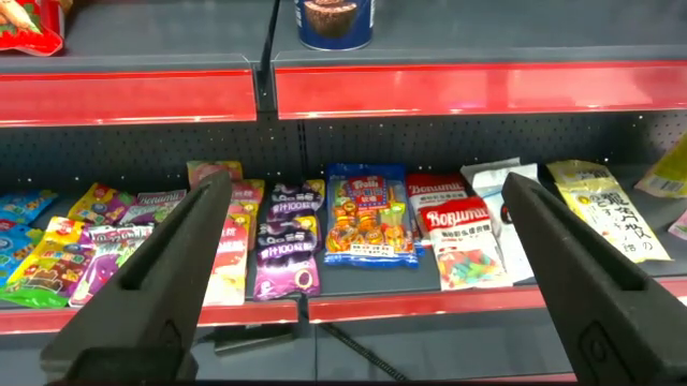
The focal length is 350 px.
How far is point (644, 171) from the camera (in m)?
0.779
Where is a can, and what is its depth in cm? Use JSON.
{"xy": [335, 21], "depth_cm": 26.9}
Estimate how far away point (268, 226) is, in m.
0.652
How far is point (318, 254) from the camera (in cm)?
61.8
